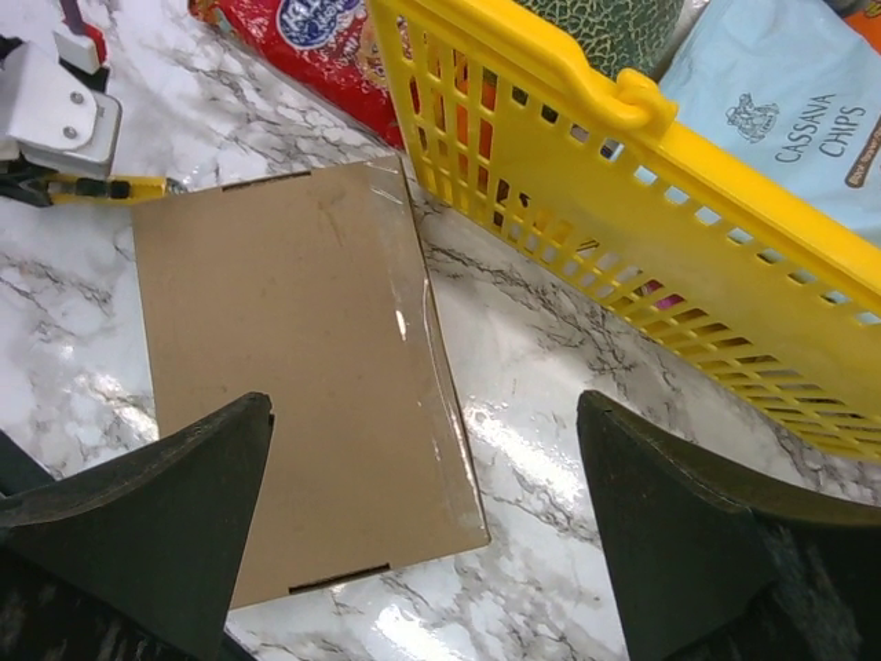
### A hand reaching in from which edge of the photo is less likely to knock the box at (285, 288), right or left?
Right.

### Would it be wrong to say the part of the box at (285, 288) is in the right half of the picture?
Yes.

